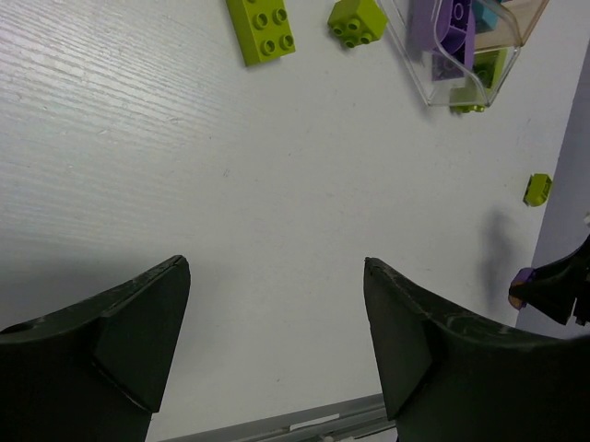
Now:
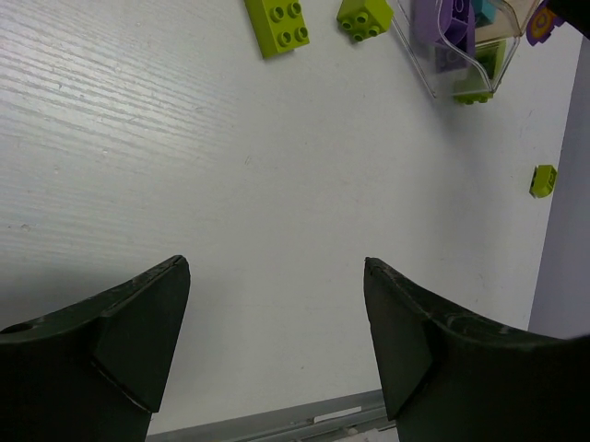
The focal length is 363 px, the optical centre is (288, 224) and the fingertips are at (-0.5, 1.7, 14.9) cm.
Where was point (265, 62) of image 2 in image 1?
[248, 70]
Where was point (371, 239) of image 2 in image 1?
[355, 252]
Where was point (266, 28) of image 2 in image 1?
[248, 36]
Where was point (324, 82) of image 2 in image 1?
[312, 91]
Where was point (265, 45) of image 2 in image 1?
[248, 53]
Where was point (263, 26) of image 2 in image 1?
[245, 33]
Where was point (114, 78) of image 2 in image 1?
[81, 88]
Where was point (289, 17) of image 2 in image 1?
[274, 23]
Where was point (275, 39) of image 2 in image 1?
[257, 47]
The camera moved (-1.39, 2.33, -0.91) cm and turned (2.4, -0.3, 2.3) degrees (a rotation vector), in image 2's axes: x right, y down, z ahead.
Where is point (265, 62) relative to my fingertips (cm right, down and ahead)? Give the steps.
Same point in image 1: (248, 70)
Lens distortion: small
Corrected for the turn = (248, 70) rotated by (-2.4, 0.3, -2.3) degrees = (245, 89)
Disparity in y = 89 - 62 = 27 px
Pixels from centre = 89 - 224 = -135 px
Depth = (focal length · move down - pixels from centre · move ahead) / disparity = (363 · 2.33 - (-135) · (-0.91)) / 27 = (845.79 - 122.85) / 27 = 722.94 / 27 = 26.8 cm
Right of the camera ≈ -1.6 cm
Down from the camera ≈ -12.1 cm
From the fingertips = (right, down, depth) - fingertips = (-1.6, -12.1, 26.8) - (-0.5, 1.7, 14.9) = (-1.1, -13.8, 11.9) cm
Between the fingers? no
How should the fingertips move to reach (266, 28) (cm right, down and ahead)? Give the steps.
Same point in image 1: (248, 36)
Lens distortion: small
Corrected for the turn = (248, 36) rotated by (-2.4, 0.3, -2.3) degrees = (244, 57)
Disparity in y = 57 - 28 = 29 px
Pixels from centre = 57 - 224 = -167 px
Depth = (focal length · move down - pixels from centre · move ahead) / disparity = (363 · 2.33 - (-167) · (-0.91)) / 29 = (845.79 - 151.97) / 29 = 693.82 / 29 = 23.9 cm
Right of the camera ≈ -1.5 cm
Down from the camera ≈ -13.1 cm
From the fingertips = (right, down, depth) - fingertips = (-1.5, -13.1, 23.9) - (-0.5, 1.7, 14.9) = (-1.0, -14.8, 9.0) cm
Between the fingers? no
